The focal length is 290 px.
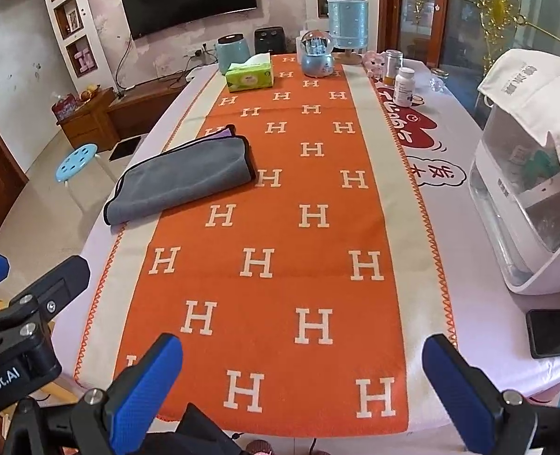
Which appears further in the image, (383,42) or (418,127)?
(383,42)

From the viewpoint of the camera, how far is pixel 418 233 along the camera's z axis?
1.287ft

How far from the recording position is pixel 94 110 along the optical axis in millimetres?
1931

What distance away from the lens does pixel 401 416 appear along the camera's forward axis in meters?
0.240

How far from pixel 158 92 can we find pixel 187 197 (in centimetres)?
200.9

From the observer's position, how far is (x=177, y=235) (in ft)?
1.455

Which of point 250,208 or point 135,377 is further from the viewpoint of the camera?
point 250,208

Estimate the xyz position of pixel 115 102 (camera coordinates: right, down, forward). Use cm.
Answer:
(-149.1, -114.5, 208.5)

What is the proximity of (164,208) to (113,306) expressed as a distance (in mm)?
195

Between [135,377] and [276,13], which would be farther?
[276,13]

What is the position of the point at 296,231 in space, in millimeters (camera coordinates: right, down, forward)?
(25, 6, 420)

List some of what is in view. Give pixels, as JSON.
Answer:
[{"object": "white appliance", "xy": [549, 193]}]

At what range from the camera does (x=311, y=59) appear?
759mm

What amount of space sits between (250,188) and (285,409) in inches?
13.92

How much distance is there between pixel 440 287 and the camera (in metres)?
0.334

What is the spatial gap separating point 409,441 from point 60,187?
304.5cm

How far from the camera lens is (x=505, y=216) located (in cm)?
29.6

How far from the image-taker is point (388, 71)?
0.703 m
